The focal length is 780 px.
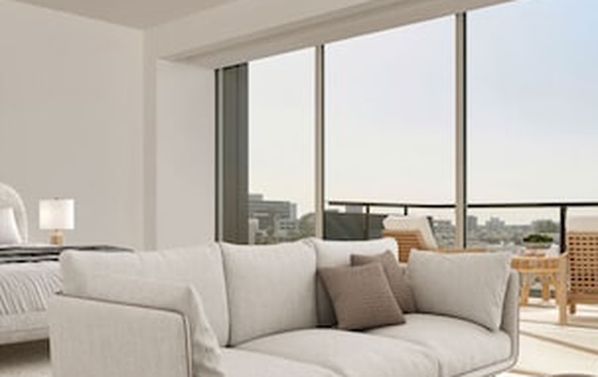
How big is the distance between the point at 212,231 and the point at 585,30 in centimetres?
462

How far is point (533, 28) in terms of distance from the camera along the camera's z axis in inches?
242

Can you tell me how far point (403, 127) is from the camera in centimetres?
709

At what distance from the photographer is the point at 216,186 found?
28.9 ft

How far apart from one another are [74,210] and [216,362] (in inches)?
217

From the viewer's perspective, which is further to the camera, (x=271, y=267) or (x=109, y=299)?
(x=271, y=267)

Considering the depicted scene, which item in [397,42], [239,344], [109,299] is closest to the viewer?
[109,299]

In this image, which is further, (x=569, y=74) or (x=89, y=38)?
(x=89, y=38)

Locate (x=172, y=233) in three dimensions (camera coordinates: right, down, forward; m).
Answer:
(-1.27, 0.45, 8.32)

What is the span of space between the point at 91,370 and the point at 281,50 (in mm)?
5159

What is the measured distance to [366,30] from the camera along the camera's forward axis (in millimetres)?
6567

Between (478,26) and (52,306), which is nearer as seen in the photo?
(52,306)

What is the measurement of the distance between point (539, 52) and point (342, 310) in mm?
3507

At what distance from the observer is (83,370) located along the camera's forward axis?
2.85 m

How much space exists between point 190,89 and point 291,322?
17.3ft

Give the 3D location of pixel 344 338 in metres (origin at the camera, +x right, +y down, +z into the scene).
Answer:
(0.19, 0.62, 3.28)

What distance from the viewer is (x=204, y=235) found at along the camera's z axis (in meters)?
8.60

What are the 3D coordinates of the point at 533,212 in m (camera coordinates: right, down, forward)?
(1.92, 0.20, 6.20)

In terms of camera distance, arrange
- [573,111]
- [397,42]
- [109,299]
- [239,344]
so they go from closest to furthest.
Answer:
[109,299] < [239,344] < [573,111] < [397,42]

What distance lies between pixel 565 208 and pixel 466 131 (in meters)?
1.07

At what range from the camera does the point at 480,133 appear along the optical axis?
6447 millimetres

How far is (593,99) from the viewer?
5738 mm

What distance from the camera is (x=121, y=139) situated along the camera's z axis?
8.26 metres
